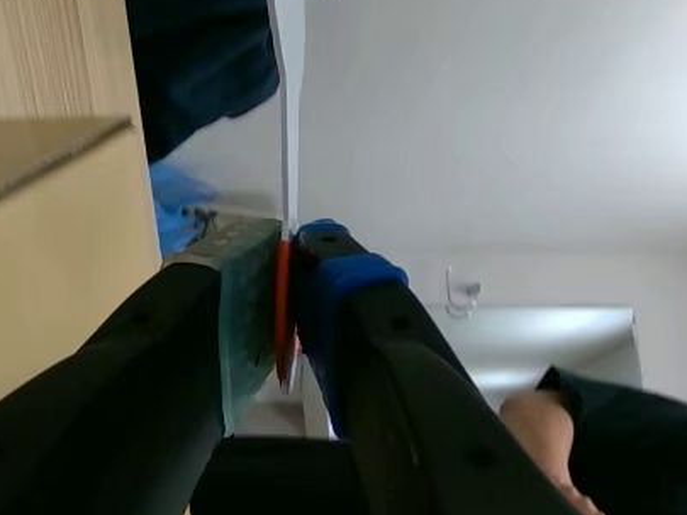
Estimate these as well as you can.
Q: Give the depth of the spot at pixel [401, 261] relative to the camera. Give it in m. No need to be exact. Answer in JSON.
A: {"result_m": 2.6}
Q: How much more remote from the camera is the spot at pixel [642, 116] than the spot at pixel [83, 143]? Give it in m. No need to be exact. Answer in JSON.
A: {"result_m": 1.4}
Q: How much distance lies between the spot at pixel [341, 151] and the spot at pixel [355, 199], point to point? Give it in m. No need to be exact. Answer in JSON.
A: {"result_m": 0.3}
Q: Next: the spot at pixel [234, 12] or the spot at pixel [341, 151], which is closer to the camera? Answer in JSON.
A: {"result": "spot at pixel [234, 12]"}
